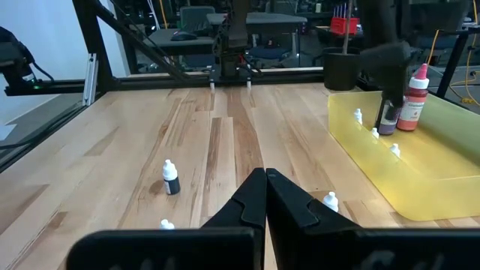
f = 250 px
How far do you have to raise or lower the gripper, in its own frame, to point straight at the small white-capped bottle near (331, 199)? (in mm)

Go 95 mm down.

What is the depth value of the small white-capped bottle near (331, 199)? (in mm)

Depth: 252 mm.

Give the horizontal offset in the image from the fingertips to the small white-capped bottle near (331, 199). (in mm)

Close to 82 mm to the right.

